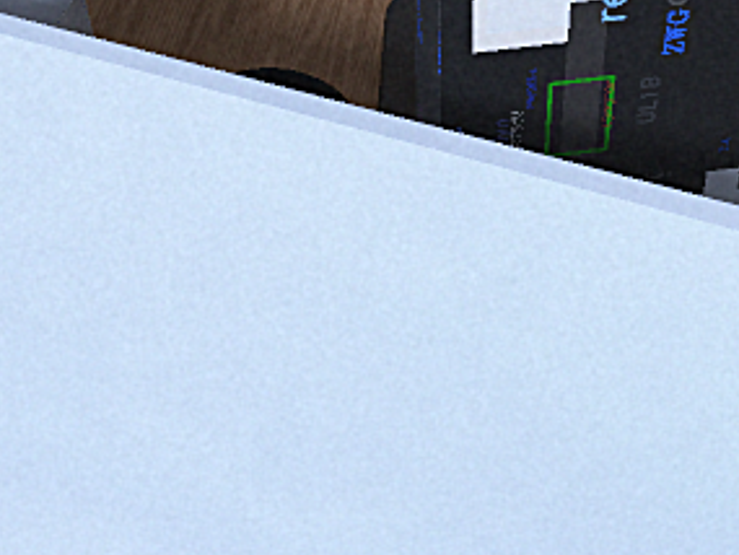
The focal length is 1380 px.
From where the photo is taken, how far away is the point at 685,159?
43.9 cm

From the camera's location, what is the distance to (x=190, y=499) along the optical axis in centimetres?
49.9

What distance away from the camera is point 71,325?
0.450 m

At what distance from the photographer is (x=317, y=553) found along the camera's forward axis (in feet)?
1.590

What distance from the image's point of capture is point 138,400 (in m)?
0.465

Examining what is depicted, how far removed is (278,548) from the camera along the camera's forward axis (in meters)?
0.495

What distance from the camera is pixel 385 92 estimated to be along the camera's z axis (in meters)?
0.665
